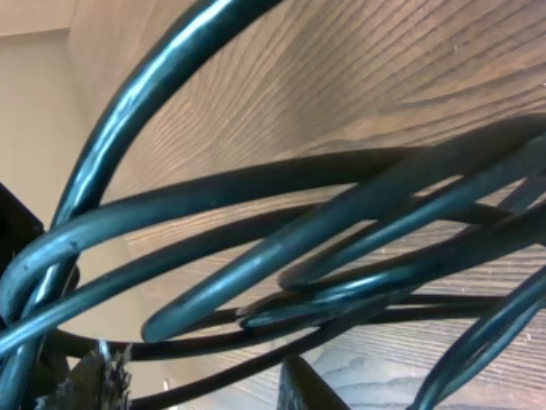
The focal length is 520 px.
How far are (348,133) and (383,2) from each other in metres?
0.086

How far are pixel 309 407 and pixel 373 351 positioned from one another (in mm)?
330

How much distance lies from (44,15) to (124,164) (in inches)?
11.80

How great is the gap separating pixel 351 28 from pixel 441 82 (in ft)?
0.235

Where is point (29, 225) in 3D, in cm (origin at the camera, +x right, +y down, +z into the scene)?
(-8.1, 0.7, 16.4)

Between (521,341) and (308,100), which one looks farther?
(308,100)

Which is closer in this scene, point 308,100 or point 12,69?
point 308,100

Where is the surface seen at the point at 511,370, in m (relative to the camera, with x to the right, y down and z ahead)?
(0.123, 0.087, 0.291)

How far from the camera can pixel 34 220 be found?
0.552 feet

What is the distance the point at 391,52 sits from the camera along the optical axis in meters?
0.298

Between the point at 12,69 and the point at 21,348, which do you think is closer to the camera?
the point at 21,348

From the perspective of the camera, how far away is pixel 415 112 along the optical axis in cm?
29.6

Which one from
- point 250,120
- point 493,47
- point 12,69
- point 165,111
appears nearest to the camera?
point 493,47

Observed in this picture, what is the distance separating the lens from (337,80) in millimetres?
342

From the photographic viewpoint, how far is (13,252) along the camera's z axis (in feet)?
0.522

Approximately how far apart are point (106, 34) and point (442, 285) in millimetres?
612

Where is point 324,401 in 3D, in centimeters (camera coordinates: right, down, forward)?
(0.7, 2.8, 7.6)

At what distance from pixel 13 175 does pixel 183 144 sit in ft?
1.564

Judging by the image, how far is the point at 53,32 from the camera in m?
0.950

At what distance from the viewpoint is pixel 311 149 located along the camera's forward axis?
0.385 meters

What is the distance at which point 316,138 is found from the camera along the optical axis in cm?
37.6

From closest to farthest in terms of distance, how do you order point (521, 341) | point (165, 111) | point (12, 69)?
point (521, 341) → point (165, 111) → point (12, 69)

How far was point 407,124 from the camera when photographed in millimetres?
304
